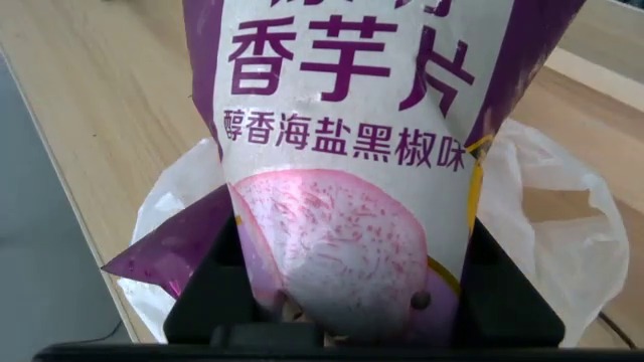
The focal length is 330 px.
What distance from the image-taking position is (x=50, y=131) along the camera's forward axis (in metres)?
0.416

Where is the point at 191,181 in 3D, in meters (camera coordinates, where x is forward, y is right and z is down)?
(0.240, -0.095, 0.000)

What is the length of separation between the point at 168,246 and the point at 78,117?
44.6 centimetres

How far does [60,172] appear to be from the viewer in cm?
37.8

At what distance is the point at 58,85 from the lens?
472 millimetres

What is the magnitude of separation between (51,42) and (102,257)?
17.40 inches

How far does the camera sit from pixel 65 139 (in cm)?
41.0

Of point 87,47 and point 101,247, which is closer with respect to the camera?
point 101,247

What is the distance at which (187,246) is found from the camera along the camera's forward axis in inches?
3.96

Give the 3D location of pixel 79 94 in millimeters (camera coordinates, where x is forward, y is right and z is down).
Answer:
(463, -344, -126)

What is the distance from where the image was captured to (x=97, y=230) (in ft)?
1.102

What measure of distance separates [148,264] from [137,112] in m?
0.415

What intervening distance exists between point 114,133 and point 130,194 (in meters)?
0.110

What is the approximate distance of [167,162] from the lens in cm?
39.6

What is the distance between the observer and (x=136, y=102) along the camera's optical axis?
1.510 ft

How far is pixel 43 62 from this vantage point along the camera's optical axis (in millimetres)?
505

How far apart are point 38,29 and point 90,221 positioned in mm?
449

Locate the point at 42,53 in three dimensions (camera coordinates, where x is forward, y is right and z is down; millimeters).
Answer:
(519, -446, -205)

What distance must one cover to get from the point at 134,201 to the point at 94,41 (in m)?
0.364

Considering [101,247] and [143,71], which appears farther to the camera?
[143,71]
